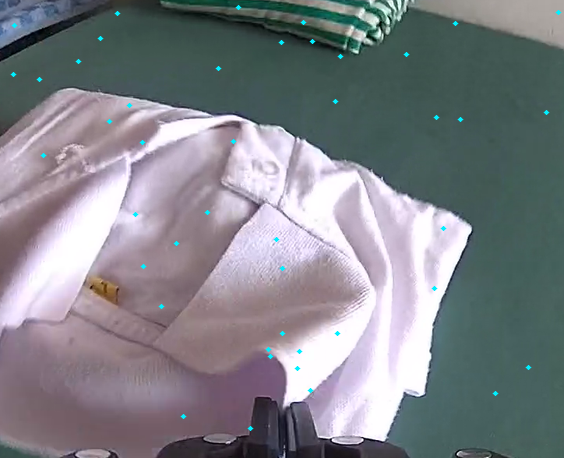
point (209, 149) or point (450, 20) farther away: Point (450, 20).
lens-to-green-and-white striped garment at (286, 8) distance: 56.0 centimeters.
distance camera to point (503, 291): 31.3 centimeters.
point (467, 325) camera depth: 29.2 centimeters.
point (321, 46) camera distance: 56.5 centimeters.
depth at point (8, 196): 28.1 centimeters.
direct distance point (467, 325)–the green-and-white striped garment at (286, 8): 39.5 centimeters.
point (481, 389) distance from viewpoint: 26.1 centimeters.
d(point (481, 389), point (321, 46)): 40.4 centimeters.
